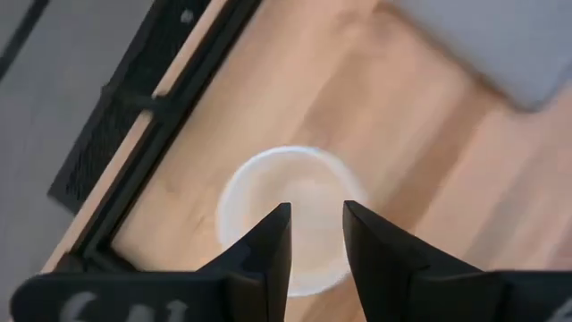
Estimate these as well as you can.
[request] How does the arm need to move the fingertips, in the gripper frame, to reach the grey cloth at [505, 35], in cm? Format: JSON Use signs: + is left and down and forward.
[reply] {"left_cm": -16.5, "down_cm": -7.4, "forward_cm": 15.8}
